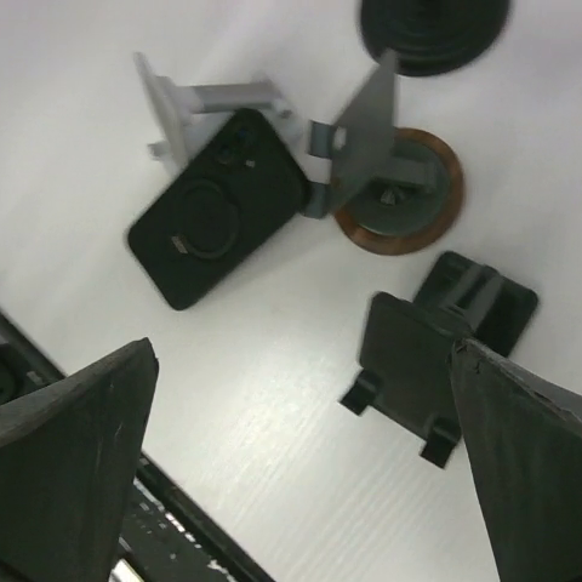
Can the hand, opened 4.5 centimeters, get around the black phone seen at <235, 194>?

no

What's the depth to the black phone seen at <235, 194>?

34.8 centimeters

